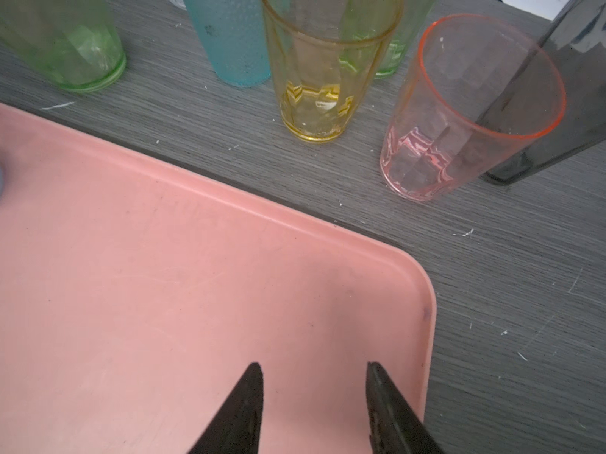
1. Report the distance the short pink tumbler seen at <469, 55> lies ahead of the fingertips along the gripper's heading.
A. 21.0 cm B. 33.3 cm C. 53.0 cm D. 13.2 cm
D. 13.2 cm
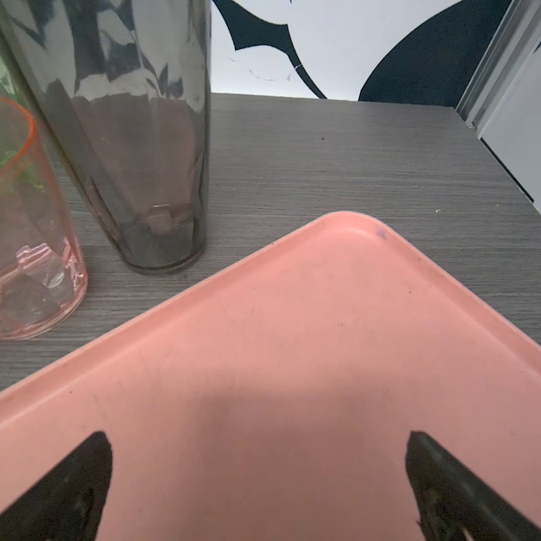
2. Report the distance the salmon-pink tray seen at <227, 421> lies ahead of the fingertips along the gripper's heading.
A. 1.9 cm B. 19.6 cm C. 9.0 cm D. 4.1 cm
D. 4.1 cm
